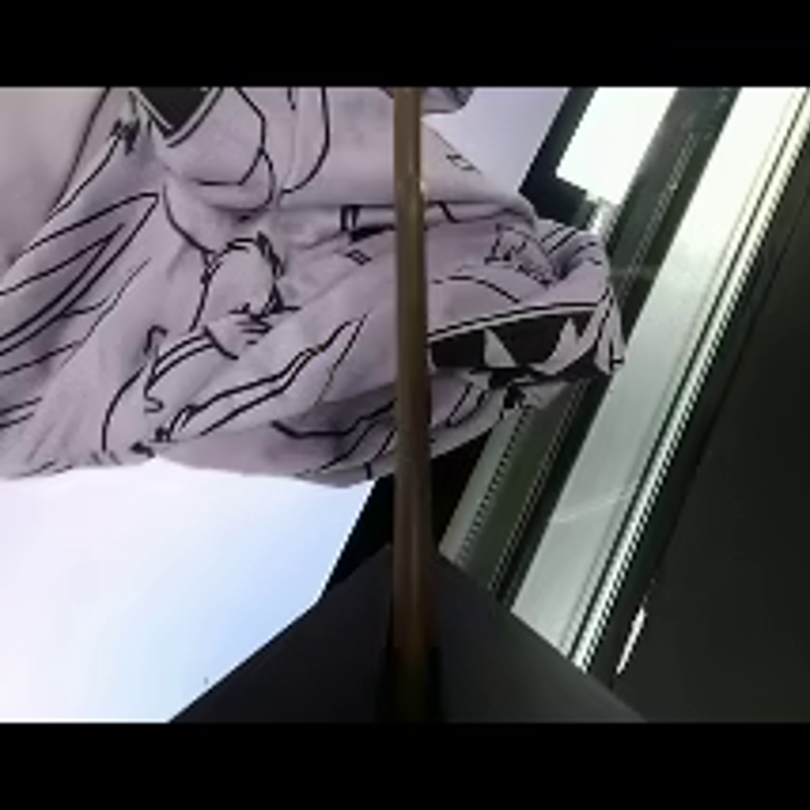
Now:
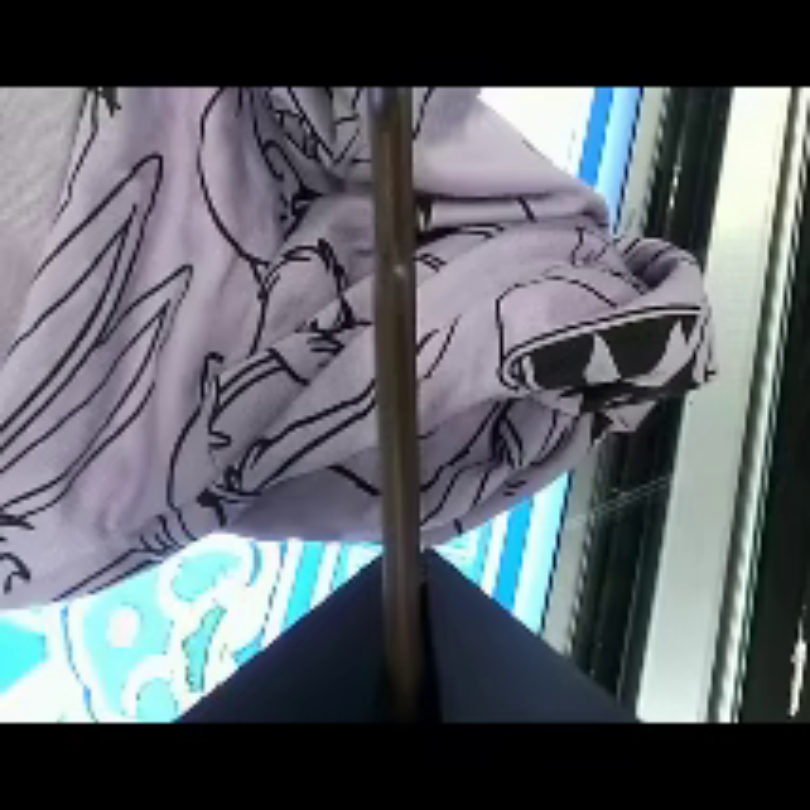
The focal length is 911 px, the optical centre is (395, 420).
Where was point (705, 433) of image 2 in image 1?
[615, 422]
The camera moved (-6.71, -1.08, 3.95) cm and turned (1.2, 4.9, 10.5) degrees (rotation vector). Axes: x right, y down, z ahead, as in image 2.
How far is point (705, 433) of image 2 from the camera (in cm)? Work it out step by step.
Match in image 1: (615, 422)
Lens distortion: small
Without the rotation = (615, 422) rotated by (-1.2, -4.9, -10.5) degrees = (533, 408)
Parallax in x = 533 - 705 = -172 px
Pixels from centre = 533 - 395 = 138 px
Depth = (focal length * move right - pixels from centre * move ahead) / parallax = (911 * (-6.71) - 138 * 3.95) / (-172) = (-6112.81 - 545.1) / (-172) = -6657.91 / (-172) = 38.7 cm
